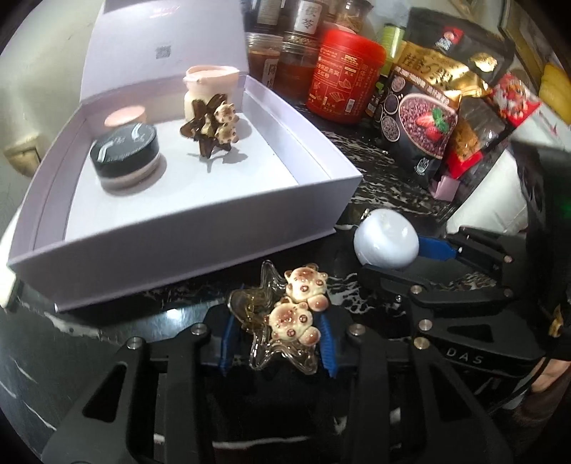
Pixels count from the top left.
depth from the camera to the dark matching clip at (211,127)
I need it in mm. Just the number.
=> 174
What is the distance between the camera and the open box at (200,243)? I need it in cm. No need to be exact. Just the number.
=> 11
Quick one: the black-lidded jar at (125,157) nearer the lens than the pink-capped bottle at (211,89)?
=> yes
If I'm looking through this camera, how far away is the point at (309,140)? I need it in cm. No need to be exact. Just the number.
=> 17
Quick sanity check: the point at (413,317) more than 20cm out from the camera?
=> no
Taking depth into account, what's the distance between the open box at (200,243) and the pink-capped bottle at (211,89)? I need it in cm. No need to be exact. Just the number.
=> 16
